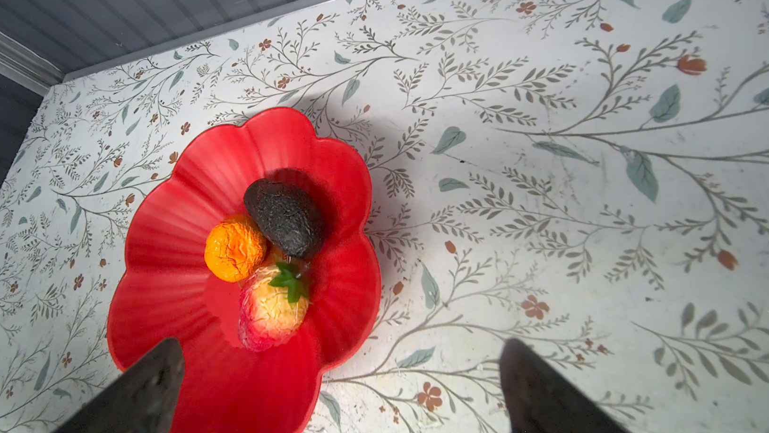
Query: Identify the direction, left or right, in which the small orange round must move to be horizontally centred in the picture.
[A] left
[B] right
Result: [B] right
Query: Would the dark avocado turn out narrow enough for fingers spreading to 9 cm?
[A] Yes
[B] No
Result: [A] Yes
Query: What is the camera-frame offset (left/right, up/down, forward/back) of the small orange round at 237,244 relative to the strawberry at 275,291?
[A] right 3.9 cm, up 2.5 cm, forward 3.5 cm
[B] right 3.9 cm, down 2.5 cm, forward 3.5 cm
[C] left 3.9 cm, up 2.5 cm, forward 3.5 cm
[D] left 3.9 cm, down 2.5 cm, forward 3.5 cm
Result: [C] left 3.9 cm, up 2.5 cm, forward 3.5 cm
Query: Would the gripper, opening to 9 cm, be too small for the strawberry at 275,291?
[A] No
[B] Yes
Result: [A] No
